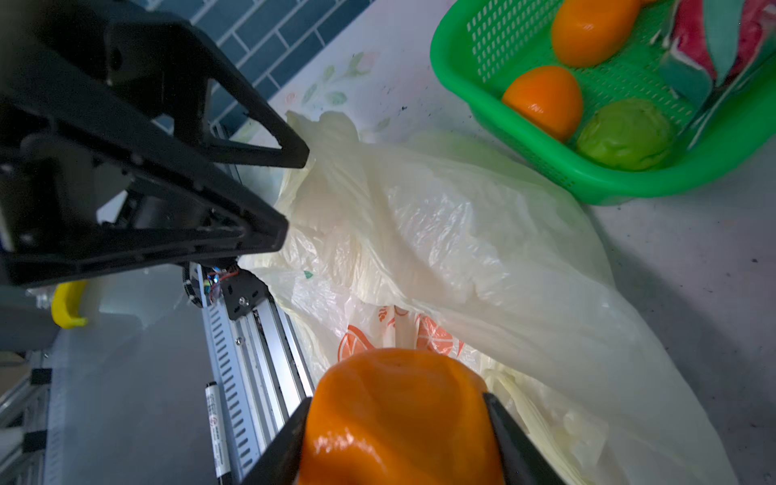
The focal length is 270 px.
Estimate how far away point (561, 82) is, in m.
0.246
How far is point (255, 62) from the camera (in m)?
0.534
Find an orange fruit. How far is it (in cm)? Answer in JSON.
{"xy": [542, 95], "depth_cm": 24.8}
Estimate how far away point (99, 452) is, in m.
0.422
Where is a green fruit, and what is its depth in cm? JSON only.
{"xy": [626, 138], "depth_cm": 21.4}
